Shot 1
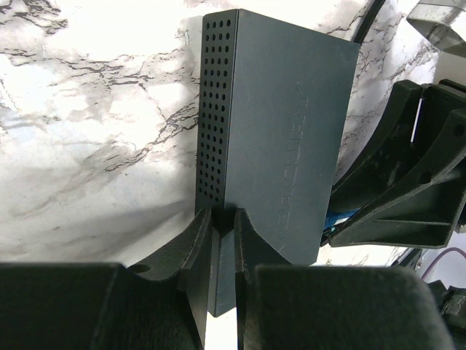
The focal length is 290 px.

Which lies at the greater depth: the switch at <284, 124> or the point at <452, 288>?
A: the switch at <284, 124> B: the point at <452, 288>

B

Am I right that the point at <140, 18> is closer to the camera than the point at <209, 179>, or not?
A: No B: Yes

B

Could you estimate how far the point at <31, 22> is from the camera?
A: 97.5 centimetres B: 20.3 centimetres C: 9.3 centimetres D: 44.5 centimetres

C

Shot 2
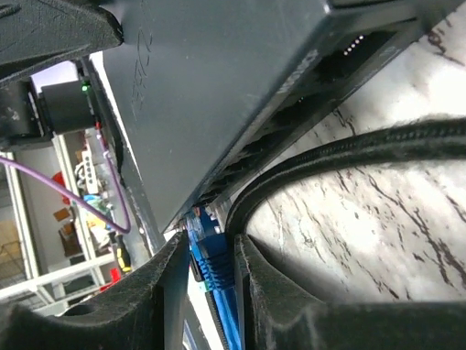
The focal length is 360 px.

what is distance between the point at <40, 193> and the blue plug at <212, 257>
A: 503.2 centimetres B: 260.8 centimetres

B

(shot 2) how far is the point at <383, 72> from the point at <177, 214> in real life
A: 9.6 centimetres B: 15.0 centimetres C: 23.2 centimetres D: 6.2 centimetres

A

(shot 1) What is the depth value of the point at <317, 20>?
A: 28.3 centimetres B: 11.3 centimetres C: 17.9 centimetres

C

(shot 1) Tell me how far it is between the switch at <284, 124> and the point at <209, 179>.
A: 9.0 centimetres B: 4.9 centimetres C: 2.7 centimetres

B

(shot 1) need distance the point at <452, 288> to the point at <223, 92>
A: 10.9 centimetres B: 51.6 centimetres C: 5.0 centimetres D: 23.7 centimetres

B

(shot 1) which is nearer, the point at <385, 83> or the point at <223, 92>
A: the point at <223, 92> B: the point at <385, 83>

A

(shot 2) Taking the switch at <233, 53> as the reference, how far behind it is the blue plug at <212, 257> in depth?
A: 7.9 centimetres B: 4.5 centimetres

A

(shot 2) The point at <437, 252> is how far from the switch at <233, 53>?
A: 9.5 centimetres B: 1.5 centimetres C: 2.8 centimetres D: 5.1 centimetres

D

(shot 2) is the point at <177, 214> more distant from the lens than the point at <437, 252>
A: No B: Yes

B

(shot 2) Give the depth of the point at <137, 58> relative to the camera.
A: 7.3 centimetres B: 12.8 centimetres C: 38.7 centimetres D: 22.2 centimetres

B

